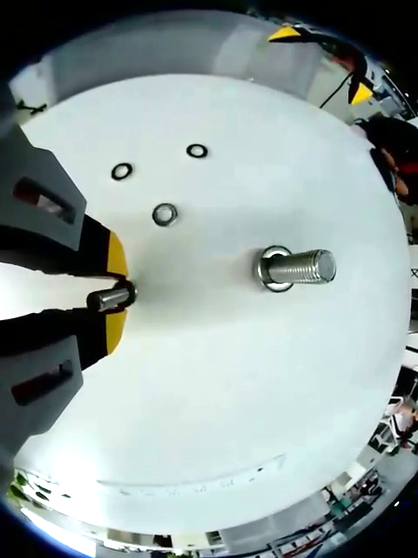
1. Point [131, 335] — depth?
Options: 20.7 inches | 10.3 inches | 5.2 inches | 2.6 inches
5.2 inches
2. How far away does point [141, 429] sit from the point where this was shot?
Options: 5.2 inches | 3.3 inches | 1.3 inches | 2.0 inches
5.2 inches
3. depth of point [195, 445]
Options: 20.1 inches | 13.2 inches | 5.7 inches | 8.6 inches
5.7 inches
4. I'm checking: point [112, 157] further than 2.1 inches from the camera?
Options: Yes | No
Yes
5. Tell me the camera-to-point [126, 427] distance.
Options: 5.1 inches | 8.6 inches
5.1 inches
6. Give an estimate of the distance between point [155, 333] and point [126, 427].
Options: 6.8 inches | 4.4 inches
4.4 inches
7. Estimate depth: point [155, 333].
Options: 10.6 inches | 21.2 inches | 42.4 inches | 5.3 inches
5.3 inches
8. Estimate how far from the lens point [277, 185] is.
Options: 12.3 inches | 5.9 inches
5.9 inches
